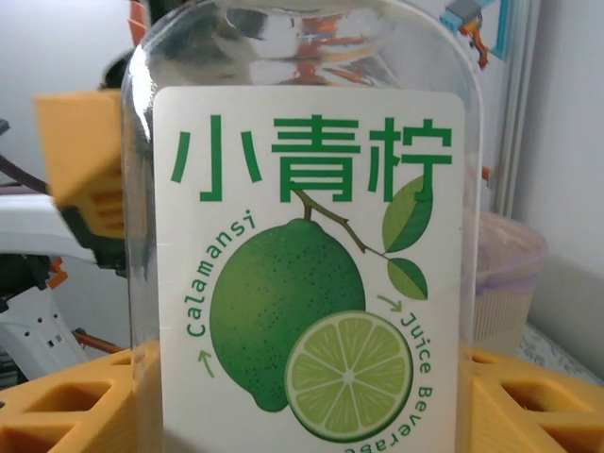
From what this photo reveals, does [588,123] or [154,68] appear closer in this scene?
[154,68]

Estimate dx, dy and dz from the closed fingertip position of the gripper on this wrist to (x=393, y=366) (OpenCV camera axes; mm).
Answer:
(15, -9, -28)

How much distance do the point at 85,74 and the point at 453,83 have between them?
70.1 cm

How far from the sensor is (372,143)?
6.2 centimetres

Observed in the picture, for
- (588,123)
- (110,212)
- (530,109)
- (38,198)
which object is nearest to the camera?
(110,212)

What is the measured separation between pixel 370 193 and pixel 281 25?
1.24 inches

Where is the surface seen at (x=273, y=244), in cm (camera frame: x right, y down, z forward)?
(-0.5, 0.3, 6.2)

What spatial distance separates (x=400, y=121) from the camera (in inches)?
2.47

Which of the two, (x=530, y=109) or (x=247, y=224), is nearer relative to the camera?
(x=247, y=224)

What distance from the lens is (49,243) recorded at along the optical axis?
1.062 feet

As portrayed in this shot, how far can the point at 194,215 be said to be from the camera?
61 mm

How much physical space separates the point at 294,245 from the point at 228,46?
0.115 ft

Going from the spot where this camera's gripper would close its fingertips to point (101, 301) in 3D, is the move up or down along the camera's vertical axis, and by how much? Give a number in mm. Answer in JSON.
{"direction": "down", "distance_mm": 118}

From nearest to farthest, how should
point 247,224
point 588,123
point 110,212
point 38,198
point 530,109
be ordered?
1. point 247,224
2. point 110,212
3. point 38,198
4. point 588,123
5. point 530,109

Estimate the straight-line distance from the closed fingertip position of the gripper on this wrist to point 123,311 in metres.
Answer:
0.777

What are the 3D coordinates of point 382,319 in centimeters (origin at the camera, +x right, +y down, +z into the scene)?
(1.4, 1.6, 6.5)

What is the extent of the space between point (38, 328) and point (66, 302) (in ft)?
1.175

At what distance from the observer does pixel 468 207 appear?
2.58 inches

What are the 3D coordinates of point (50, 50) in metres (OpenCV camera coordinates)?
(-0.406, -0.282, 0.593)

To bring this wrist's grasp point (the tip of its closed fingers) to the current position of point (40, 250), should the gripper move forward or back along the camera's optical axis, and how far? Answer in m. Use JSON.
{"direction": "forward", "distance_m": 0.239}

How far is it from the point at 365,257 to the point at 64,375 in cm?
6.4

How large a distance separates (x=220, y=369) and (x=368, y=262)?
0.031 meters

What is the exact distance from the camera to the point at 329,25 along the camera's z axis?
2.38 inches

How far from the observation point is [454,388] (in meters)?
0.068

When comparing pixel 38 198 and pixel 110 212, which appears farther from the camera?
pixel 38 198

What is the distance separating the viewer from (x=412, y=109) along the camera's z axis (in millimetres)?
63

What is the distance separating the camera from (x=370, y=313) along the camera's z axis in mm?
65
